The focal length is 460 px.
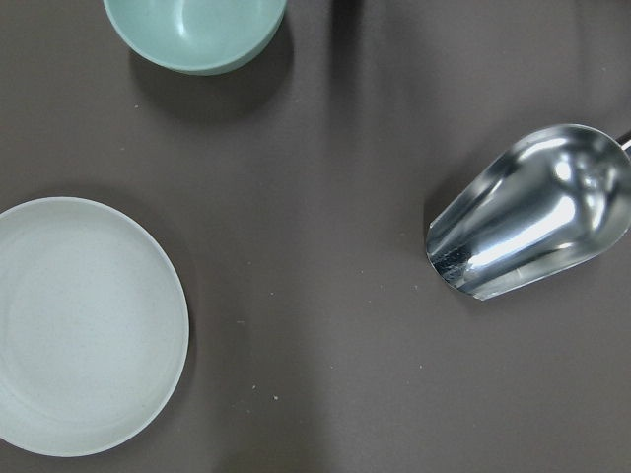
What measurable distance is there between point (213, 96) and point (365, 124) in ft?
0.412

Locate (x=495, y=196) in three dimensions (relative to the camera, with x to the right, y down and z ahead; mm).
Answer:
(130, -28, 332)

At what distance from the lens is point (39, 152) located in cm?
37.9

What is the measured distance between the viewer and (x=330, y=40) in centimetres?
36.6

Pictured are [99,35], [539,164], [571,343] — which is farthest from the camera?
[99,35]

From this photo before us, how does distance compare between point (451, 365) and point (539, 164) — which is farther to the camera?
point (451, 365)

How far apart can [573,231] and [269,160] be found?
0.767ft

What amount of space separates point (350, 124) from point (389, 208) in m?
0.074

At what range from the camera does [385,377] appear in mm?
361

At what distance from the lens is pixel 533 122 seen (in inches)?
14.04

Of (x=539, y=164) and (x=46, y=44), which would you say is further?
(x=46, y=44)

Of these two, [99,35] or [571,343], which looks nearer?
[571,343]

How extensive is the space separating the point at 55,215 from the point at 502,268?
350mm

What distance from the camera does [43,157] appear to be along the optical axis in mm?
379

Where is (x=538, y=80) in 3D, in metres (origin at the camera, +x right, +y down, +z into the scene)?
(0.174, -0.121, 0.356)

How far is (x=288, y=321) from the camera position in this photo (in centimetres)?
36.6

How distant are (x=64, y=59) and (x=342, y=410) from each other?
0.367 meters

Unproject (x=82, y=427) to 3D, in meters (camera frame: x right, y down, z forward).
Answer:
(-0.189, 0.155, 0.366)

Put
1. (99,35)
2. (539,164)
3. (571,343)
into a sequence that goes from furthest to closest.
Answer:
(99,35), (571,343), (539,164)

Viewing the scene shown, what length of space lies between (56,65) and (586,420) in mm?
513

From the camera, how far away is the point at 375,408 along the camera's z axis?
1.183ft

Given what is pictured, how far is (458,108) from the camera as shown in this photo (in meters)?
0.360

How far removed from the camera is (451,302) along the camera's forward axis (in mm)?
359
